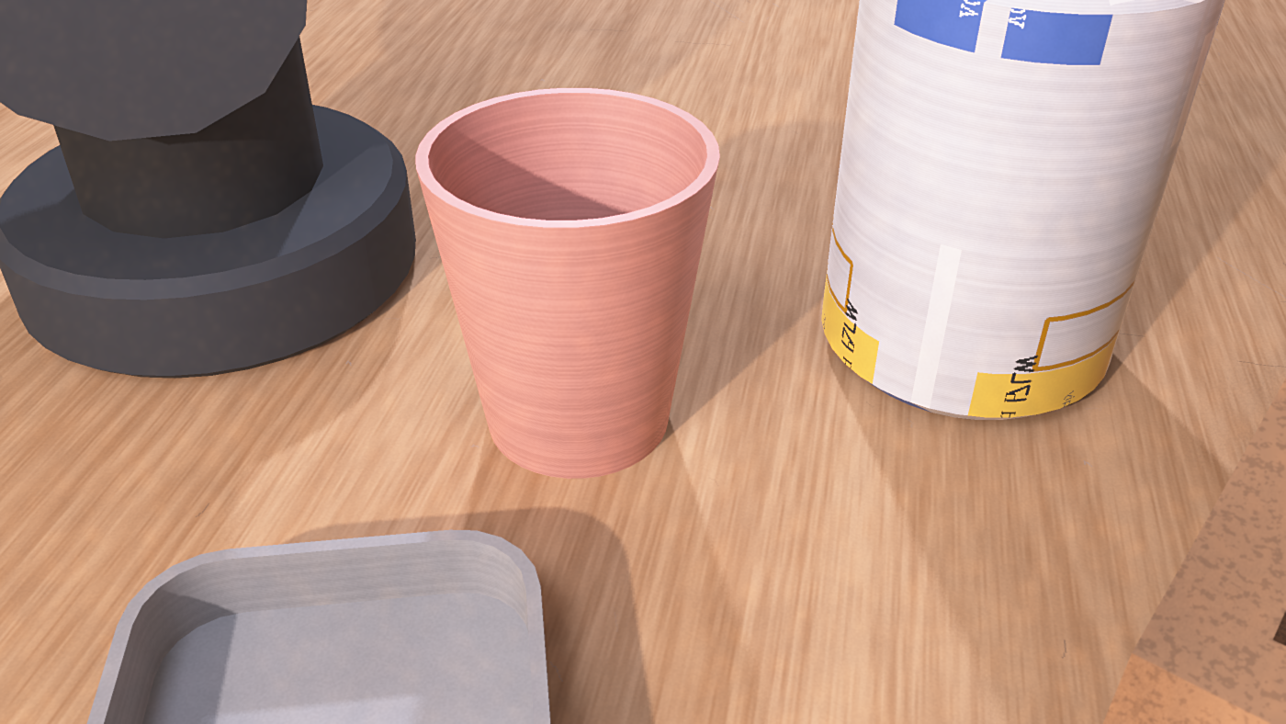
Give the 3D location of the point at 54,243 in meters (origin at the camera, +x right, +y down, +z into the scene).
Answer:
(-0.173, -0.035, 0.335)

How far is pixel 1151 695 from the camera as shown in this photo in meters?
0.11

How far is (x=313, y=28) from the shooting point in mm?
565

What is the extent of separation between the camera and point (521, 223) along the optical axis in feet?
0.81

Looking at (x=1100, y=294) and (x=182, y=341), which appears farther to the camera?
(x=182, y=341)

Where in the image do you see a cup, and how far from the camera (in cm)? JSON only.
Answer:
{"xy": [571, 288], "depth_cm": 26.0}

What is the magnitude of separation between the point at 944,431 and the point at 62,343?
0.26 meters

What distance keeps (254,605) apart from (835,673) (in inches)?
5.30

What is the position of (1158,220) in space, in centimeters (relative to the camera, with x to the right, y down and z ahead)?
(18.9, -5.2, 41.9)

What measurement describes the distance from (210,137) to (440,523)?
5.14 inches

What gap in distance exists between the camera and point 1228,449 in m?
0.32

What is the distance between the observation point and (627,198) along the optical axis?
1.031 feet

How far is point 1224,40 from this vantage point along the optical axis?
55.7cm

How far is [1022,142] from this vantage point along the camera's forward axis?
0.883ft

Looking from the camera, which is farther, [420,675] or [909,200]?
[909,200]

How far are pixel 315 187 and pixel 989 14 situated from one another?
0.21 meters

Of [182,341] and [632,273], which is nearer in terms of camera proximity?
[632,273]

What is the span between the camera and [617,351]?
0.28m
